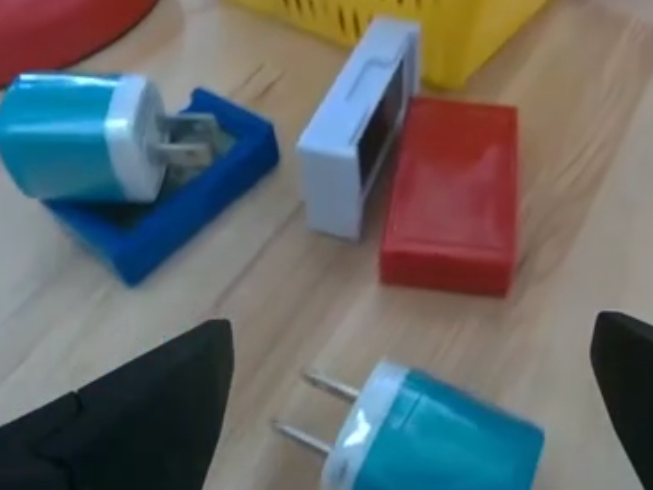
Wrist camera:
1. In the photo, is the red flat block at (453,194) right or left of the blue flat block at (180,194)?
right
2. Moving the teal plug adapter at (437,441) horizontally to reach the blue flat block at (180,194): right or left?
left
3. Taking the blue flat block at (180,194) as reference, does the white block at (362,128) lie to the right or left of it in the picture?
right
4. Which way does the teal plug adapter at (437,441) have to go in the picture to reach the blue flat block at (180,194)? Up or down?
up
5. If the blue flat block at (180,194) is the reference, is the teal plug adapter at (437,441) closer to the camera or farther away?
closer
